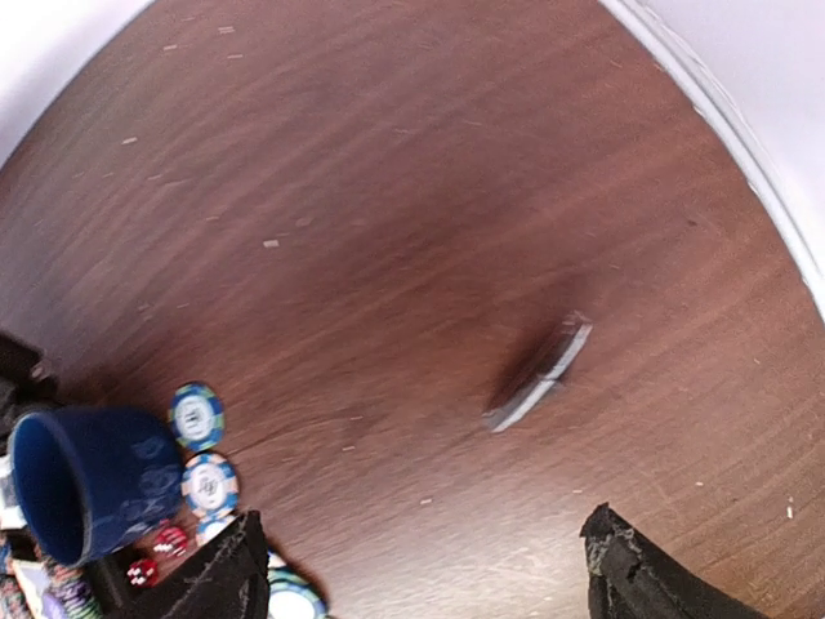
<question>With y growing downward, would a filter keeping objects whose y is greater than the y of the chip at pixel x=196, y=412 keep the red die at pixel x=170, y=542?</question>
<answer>yes</answer>
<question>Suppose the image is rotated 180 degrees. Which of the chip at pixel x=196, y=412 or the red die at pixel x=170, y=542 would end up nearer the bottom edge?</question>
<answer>the chip</answer>
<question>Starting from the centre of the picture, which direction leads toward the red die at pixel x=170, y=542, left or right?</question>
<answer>left</answer>
